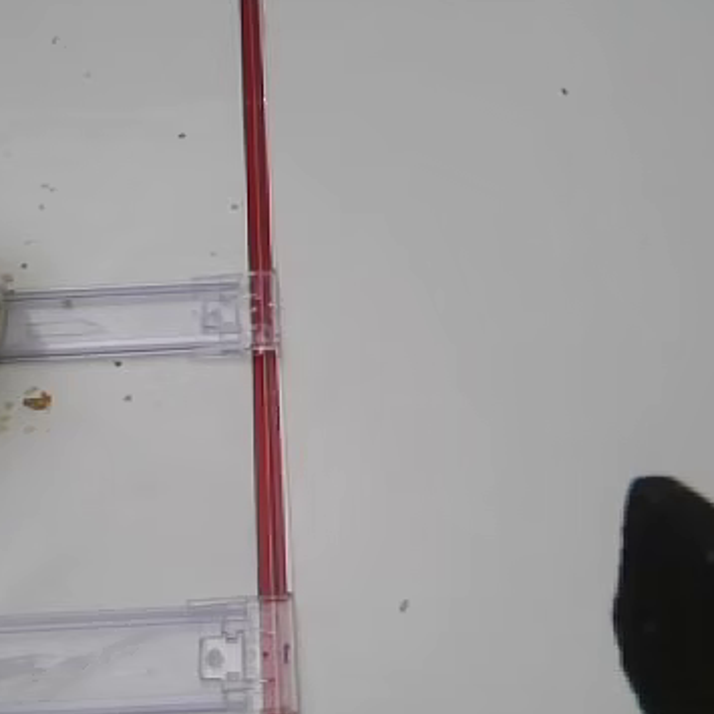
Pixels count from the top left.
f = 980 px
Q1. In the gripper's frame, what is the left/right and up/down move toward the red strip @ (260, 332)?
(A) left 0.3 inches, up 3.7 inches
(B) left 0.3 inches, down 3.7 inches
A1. B

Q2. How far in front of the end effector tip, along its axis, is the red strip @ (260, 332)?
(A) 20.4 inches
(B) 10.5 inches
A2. B

